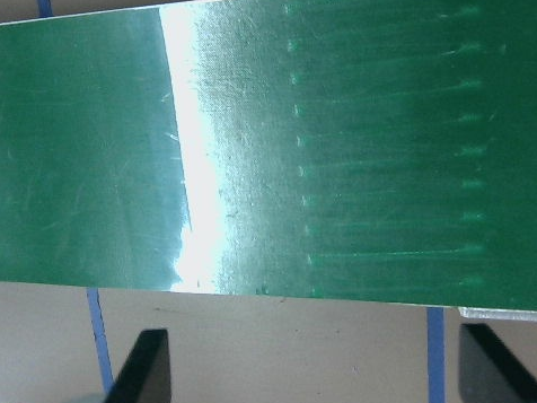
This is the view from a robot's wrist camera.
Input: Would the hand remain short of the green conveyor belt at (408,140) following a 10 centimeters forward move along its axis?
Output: no
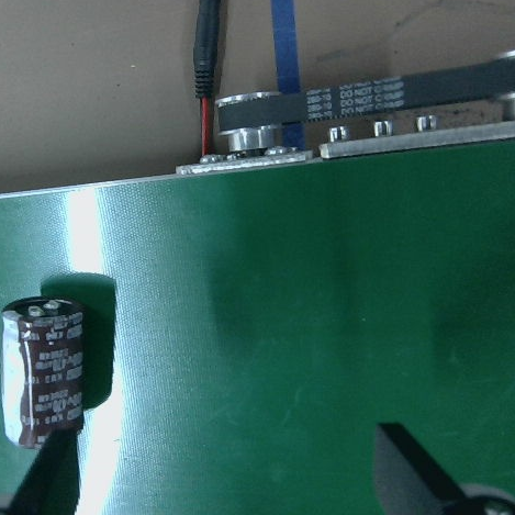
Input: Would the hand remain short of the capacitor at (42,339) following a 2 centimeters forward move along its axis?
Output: yes
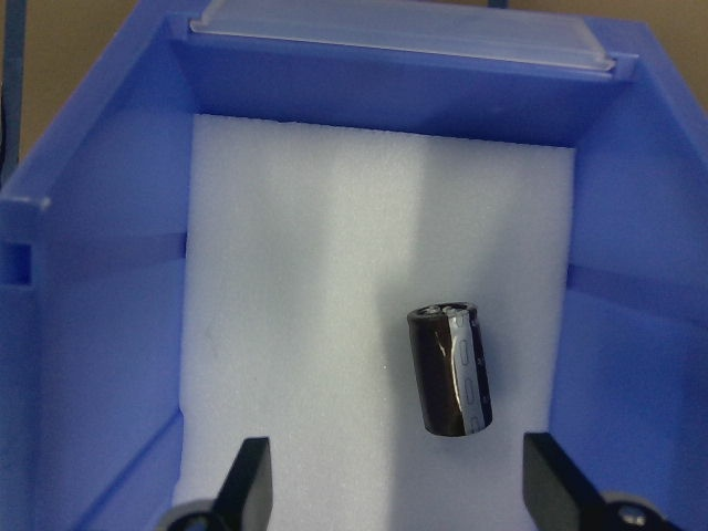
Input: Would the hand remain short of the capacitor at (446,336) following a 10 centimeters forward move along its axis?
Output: no
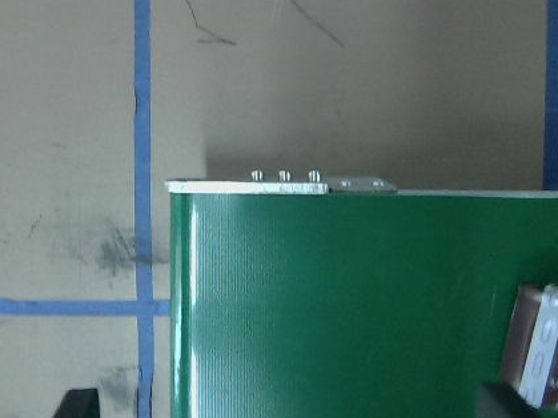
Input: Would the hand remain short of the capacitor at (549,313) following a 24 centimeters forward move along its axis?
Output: no
